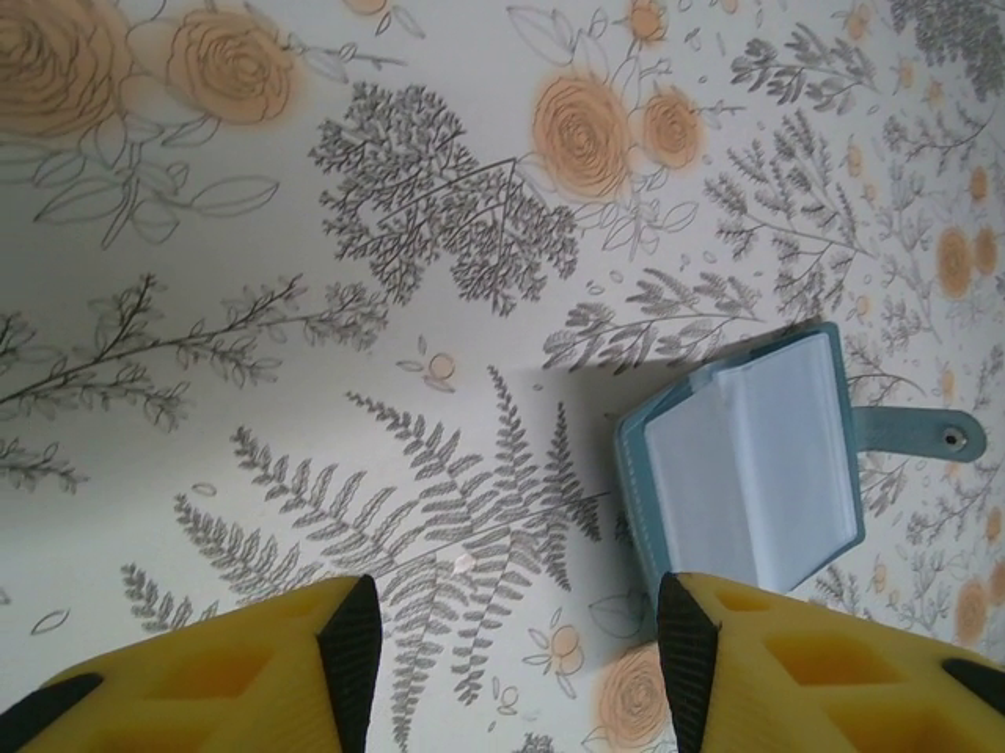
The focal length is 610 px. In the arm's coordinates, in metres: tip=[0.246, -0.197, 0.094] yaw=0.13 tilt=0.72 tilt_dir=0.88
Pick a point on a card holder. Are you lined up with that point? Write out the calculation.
Card holder: at (754, 463)
Spot straight below the gripper: (354, 513)
Error right in the picture ≈ 0.154 m
Error up in the picture ≈ 0.001 m
Picture right, in the arm's axes = (cos(yaw), sin(yaw)) = (cos(0.13), sin(0.13)) = (0.992, 0.130)
Picture up, in the arm's axes = (-sin(yaw), cos(yaw)) = (-0.130, 0.992)
Move = error right × picture right + error up × picture up = 0.154 × (0.992, 0.130) + 0.001 × (-0.130, 0.992) = (0.153, 0.021) m
Target = tip + move = (0.246, -0.197) + (0.153, 0.021) = (0.399, -0.176) m
Length of the move = √(0.153² + 0.021²) = 0.154 m
Lined up (within 0.02 m)? 0.154 ≥ 0.02, so no
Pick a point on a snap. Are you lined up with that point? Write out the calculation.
Snap: at (953, 440)
Spot straight below the gripper: (354, 513)
Error right in the picture ≈ 0.218 m
Error up in the picture ≈ 0.009 m
Picture right, in the arm's axes = (cos(yaw), sin(yaw)) = (cos(0.13), sin(0.13)) = (0.992, 0.130)
Picture up, in the arm's axes = (-sin(yaw), cos(yaw)) = (-0.130, 0.992)
Move = error right × picture right + error up × picture up = 0.218 × (0.992, 0.130) + 0.009 × (-0.130, 0.992) = (0.215, 0.037) m
Target = tip + move = (0.246, -0.197) + (0.215, 0.037) = (0.461, -0.160) m
Length of the move = √(0.215² + 0.037²) = 0.218 m
Lined up (within 0.02 m)? 0.218 ≥ 0.02, so no
